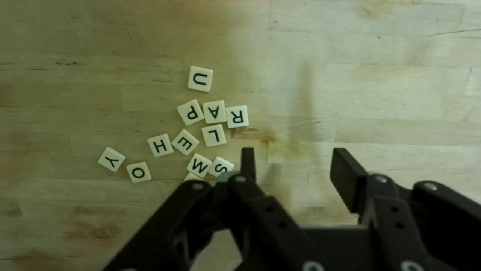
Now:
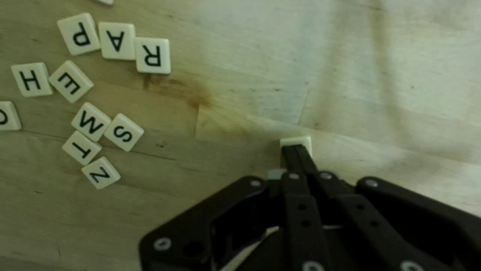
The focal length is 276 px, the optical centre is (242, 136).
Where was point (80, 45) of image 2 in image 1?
[192, 119]
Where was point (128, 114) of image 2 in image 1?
[223, 155]
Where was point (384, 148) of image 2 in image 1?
[395, 146]
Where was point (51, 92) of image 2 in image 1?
[173, 151]
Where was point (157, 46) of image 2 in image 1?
[240, 110]
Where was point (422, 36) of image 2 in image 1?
[403, 74]
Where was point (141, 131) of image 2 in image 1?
[232, 165]
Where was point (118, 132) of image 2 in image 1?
[217, 168]
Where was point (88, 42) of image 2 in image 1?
[196, 116]
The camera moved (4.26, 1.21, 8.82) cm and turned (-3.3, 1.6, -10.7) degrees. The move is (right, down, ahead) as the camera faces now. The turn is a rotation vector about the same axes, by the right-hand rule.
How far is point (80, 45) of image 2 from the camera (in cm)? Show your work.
Same point in image 1: (192, 119)
Lens distortion: small
With the camera's turn undone = (192, 119) rotated by (3.3, -1.6, 10.7) degrees = (189, 93)
Parallax in x = 189 − 80 = 109 px
Pixels from centre = 189 − 242 = -53 px
Depth = (focal length × move right − pixels from centre × move ahead) ÷ parallax = (276 × 4.26 − (-53) × 8.82) ÷ 109 = (1175.76 − (-467.46)) ÷ 109 = 1643.22 ÷ 109 = 15.1 cm
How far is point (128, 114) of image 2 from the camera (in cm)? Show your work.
Same point in image 1: (223, 155)
Lens distortion: small
With the camera's turn undone = (223, 155) rotated by (3.3, -1.6, 10.7) degrees = (214, 135)
Parallax in x = 214 − 128 = 86 px
Pixels from centre = 214 − 242 = -28 px
Depth = (focal length × move right − pixels from centre × move ahead) ÷ parallax = (276 × 4.26 − (-28) × 8.82) ÷ 86 = (1175.76 − (-246.96)) ÷ 86 = 1422.72 ÷ 86 = 16.5 cm
